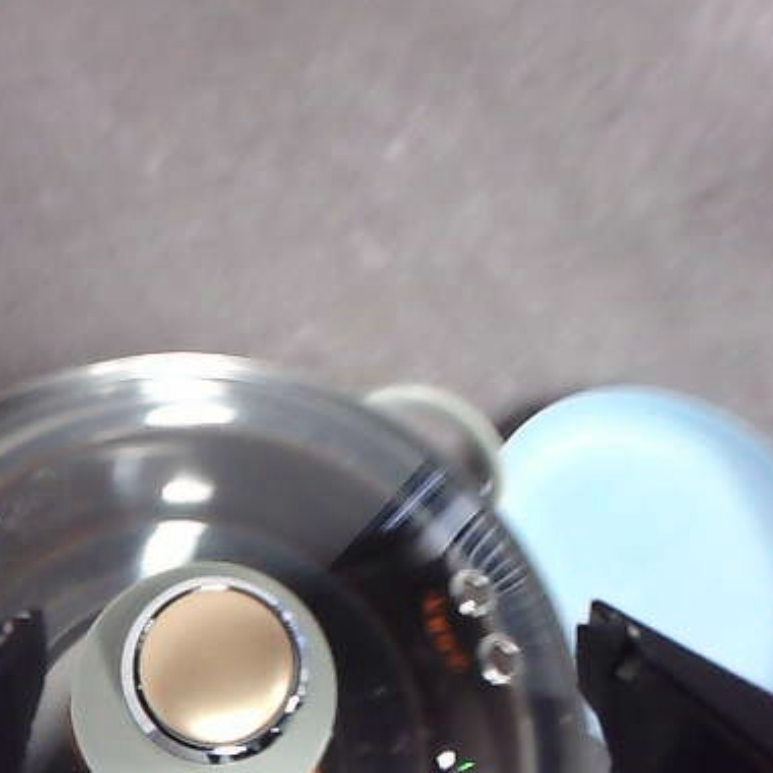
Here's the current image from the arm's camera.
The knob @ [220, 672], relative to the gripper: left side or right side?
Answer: Left
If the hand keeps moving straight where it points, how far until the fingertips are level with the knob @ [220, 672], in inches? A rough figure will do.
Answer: Roughly 3 in
